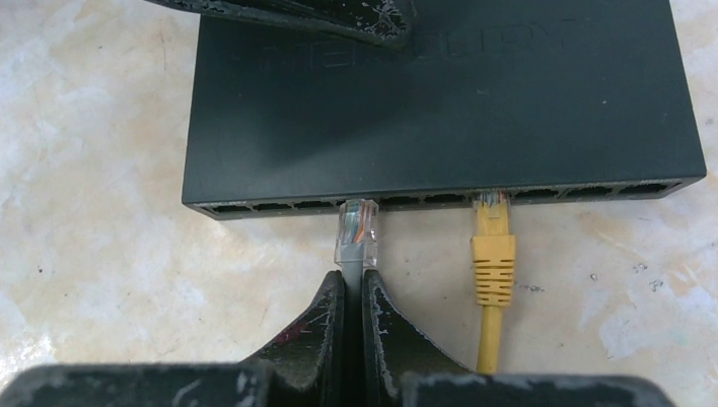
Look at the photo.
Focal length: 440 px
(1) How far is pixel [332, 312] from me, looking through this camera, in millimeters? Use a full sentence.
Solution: The z-distance from the camera to pixel [332, 312] is 104 mm.
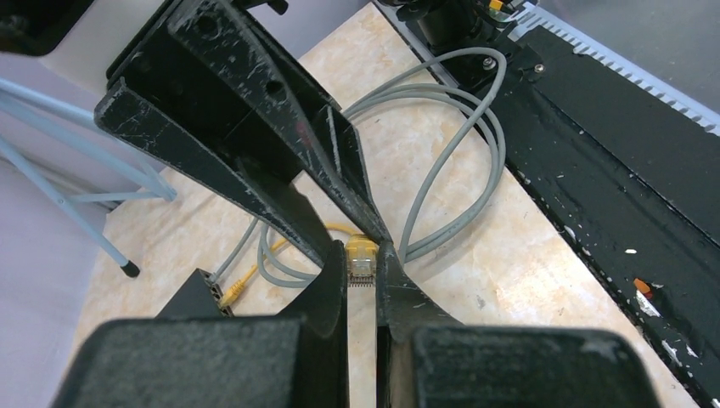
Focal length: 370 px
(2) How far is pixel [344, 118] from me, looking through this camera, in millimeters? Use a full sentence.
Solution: The z-distance from the camera to pixel [344, 118] is 197 mm.
